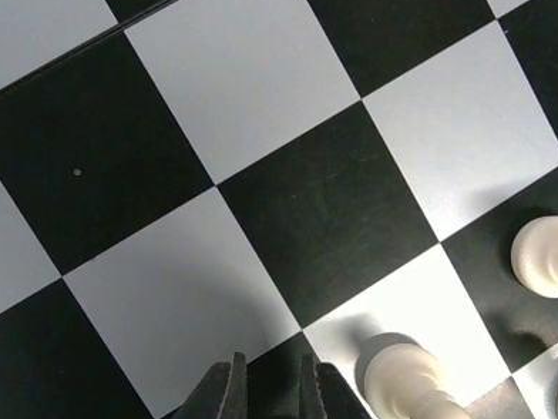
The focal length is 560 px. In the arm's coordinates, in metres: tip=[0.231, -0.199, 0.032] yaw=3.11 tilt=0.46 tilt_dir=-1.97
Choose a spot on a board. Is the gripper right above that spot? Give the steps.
Board: at (157, 117)
Going straight down, the gripper lands at: (267, 375)
Offset right in the image ≈ -0.021 m
Offset up in the image ≈ 0.047 m
Image right, in the arm's axes = (cos(yaw), sin(yaw)) = (cos(3.11), sin(3.11)) = (-1.000, 0.032)
Image up, in the arm's axes = (-sin(yaw), cos(yaw)) = (-0.032, -1.000)
Move = offset right × image right + offset up × image up = -0.021 × (-1.000, 0.032) + 0.047 × (-0.032, -1.000) = (0.019, -0.048) m
Goal = tip + move = (0.231, -0.199) + (0.019, -0.048) = (0.250, -0.247) m
Length of the move = √(0.019² + (-0.048)²) = 0.052 m
Lined up (within 0.02 m)? 0.052 ≥ 0.02, so no
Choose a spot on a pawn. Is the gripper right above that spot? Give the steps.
Pawn: at (555, 255)
Going straight down, the gripper lands at: (267, 375)
Offset right in the image ≈ 0.053 m
Offset up in the image ≈ 0.023 m
Image right, in the arm's axes = (cos(yaw), sin(yaw)) = (cos(3.11), sin(3.11)) = (-1.000, 0.032)
Image up, in the arm's axes = (-sin(yaw), cos(yaw)) = (-0.032, -1.000)
Move = offset right × image right + offset up × image up = 0.053 × (-1.000, 0.032) + 0.023 × (-0.032, -1.000) = (-0.054, -0.021) m
Goal = tip + move = (0.231, -0.199) + (-0.054, -0.021) = (0.177, -0.220) m
Length of the move = √((-0.054)² + (-0.021)²) = 0.058 m
Lined up (within 0.02 m)? 0.058 ≥ 0.02, so no
